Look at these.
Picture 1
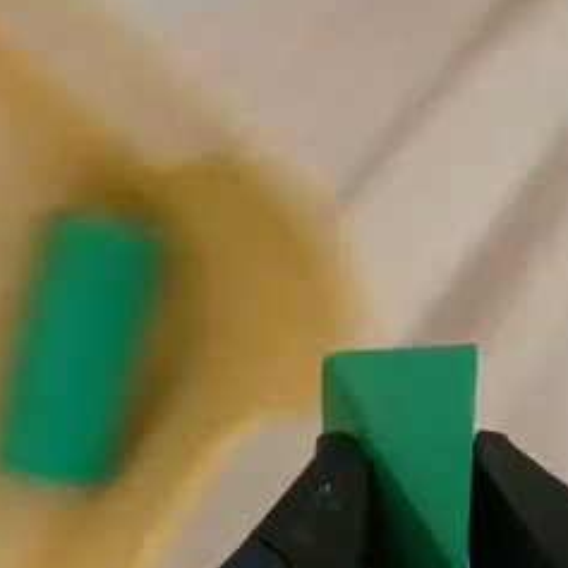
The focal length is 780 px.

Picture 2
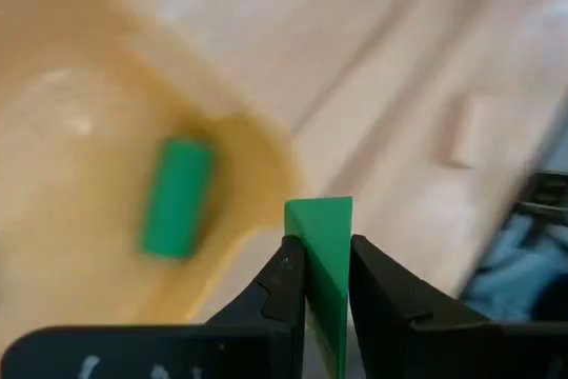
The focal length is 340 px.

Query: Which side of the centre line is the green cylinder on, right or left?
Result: Left
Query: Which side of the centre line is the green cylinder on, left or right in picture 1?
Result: Left
